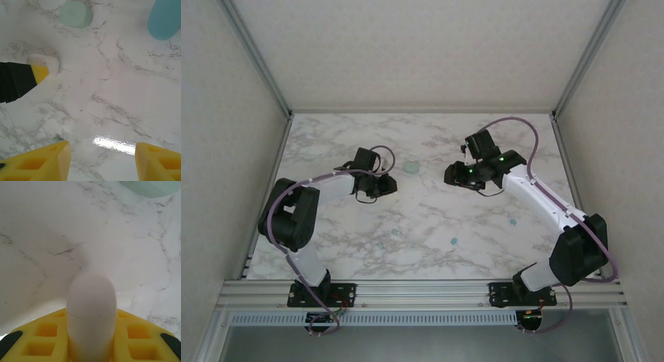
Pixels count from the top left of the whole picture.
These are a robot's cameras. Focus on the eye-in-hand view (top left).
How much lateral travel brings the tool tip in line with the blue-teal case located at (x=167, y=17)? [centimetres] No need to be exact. Something like 8 centimetres to the right.
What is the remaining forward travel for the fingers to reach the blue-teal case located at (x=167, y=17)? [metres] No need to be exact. That'd be 0.15 metres.
